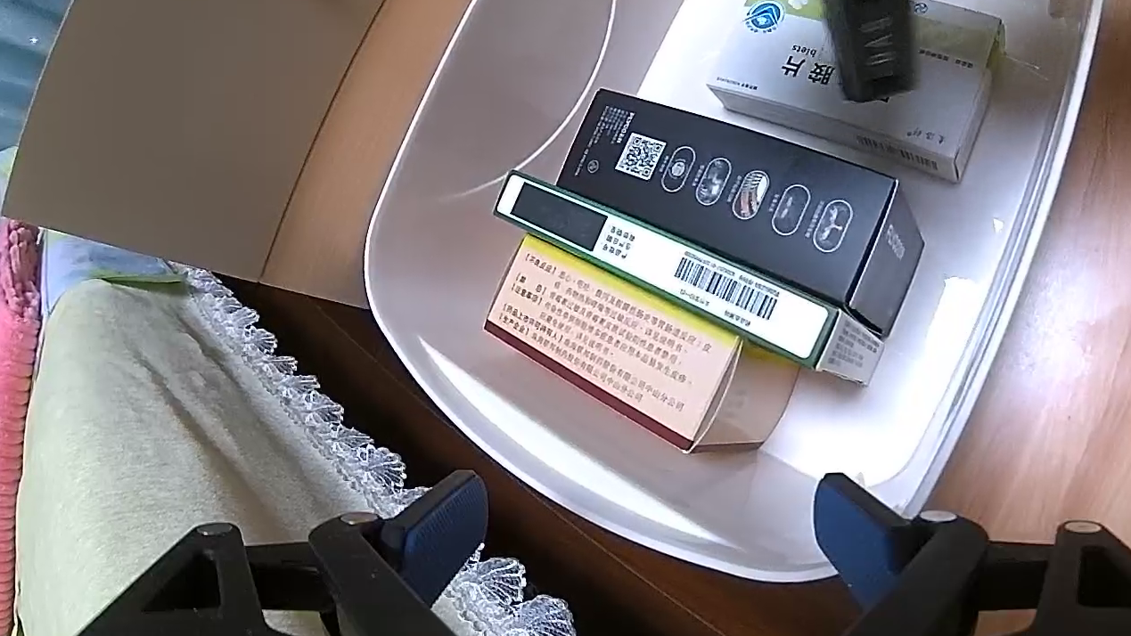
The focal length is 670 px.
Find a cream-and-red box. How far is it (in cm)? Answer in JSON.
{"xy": [616, 363], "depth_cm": 23.1}
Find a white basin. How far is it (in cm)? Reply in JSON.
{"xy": [509, 61], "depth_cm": 27.3}
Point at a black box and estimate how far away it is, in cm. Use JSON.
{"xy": [741, 194], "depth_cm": 21.3}
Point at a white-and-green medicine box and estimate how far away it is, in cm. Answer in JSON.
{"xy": [937, 123], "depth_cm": 22.7}
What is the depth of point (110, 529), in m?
0.264
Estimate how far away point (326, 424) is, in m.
0.538
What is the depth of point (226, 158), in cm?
32.9
